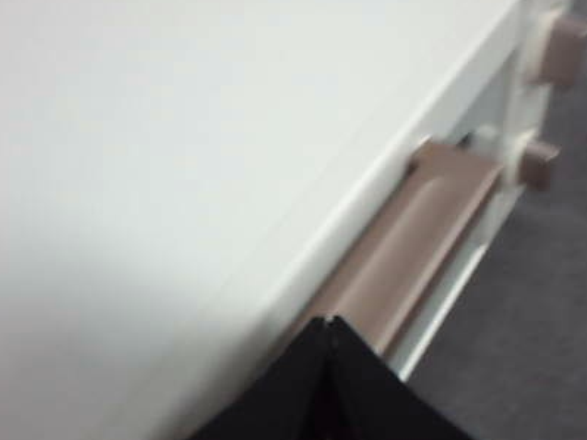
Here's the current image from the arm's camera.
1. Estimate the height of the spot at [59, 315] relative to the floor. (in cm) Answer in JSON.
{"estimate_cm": 20.1}
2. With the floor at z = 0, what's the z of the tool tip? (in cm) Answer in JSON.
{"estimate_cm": 23.1}
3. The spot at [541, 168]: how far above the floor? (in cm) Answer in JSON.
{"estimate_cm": 7.6}
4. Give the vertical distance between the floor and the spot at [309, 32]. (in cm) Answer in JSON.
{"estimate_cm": 20.3}
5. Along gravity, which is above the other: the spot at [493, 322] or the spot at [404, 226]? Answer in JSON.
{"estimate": "spot at [404, 226]"}
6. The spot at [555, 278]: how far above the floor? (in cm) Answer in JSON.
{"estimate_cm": 0.0}
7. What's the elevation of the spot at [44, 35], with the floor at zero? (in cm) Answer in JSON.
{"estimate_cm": 20.4}
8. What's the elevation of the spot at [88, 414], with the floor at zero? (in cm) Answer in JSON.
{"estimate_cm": 20.1}
